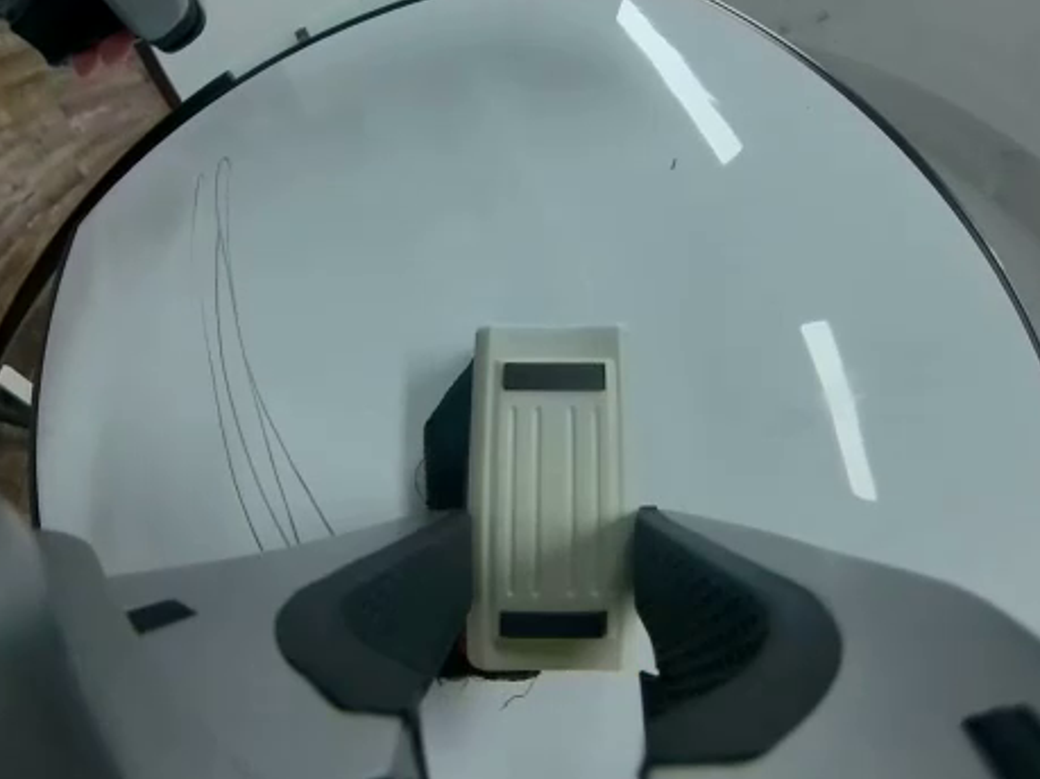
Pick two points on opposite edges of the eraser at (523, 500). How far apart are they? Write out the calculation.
Physical size ≈ 4.7 cm
Endpoints: (465, 500), (624, 500)
Size in the image = 624 − 465 = 159 px
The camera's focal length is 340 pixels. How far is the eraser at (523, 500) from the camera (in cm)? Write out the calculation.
Depth = focal length × physical size ÷ size in the image = 340 × 4.7 ÷ 159 = 10.1 cm
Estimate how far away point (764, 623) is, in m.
0.04
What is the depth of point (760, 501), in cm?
10.9
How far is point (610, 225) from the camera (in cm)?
15.1
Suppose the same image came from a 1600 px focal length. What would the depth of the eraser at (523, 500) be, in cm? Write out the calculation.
Depth = focal length × physical size ÷ size in the image = 1600 × 4.7 ÷ 159 = 47.3 cm
